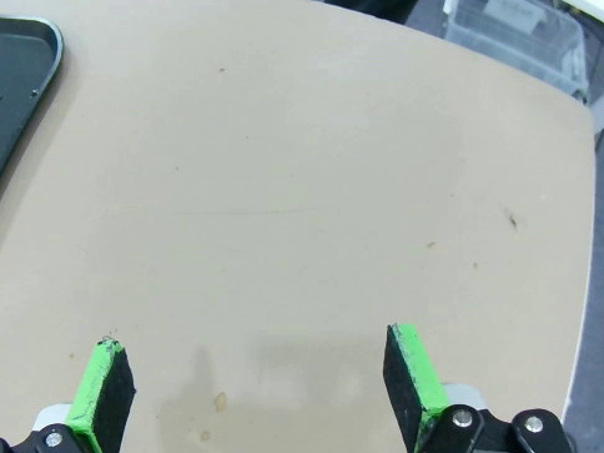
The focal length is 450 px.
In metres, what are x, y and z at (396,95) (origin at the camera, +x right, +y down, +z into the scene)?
(0.073, -0.100, 0.331)

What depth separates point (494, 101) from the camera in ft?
1.114

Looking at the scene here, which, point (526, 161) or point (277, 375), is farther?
point (526, 161)

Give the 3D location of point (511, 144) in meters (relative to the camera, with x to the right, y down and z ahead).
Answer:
(0.165, -0.066, 0.328)

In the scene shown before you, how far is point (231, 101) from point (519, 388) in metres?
0.286

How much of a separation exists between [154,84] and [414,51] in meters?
0.210

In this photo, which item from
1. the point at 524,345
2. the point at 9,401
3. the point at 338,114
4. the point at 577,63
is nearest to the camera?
the point at 9,401

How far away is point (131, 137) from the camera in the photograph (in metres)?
0.304

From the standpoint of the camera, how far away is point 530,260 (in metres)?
0.299

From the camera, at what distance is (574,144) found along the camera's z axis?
13.27 inches

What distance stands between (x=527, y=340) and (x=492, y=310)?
1.37 inches

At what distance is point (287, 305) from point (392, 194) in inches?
4.09

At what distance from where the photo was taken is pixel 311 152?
31.0cm

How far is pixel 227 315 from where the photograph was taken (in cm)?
27.1

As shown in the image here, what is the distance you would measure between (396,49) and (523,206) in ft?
0.524

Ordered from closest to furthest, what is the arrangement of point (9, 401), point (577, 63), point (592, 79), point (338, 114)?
point (9, 401) → point (338, 114) → point (577, 63) → point (592, 79)

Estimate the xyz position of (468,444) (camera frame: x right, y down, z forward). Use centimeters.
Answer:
(3.5, 4.4, 8.1)

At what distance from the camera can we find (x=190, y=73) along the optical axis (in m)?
0.324

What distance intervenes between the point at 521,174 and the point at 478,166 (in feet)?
0.125

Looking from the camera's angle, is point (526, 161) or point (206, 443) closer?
point (206, 443)

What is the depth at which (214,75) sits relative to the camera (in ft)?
1.066

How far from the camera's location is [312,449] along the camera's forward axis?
0.248 meters

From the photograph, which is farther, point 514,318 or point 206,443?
point 514,318
